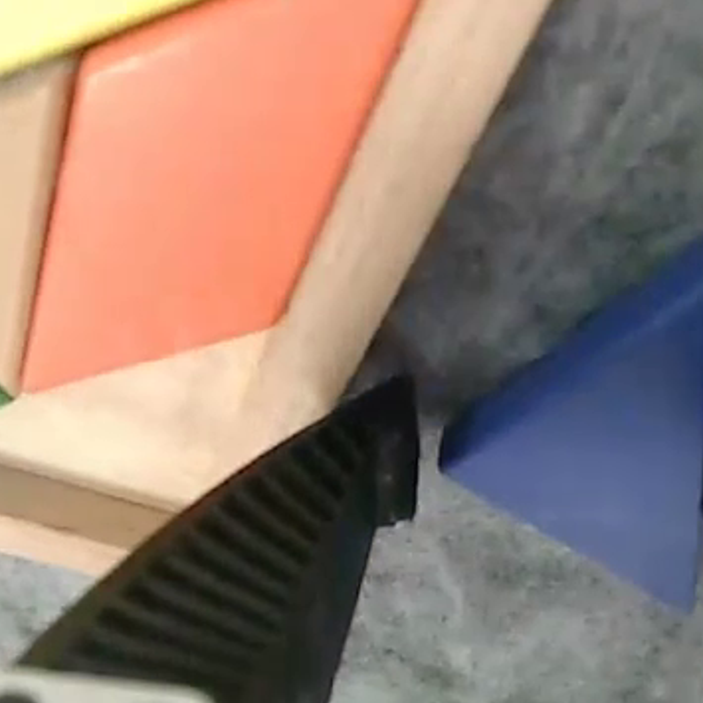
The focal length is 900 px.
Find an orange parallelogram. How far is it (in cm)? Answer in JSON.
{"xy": [204, 171], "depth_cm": 9.2}
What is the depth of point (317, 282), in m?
0.100
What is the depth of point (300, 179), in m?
0.092
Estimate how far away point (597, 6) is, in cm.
7.9
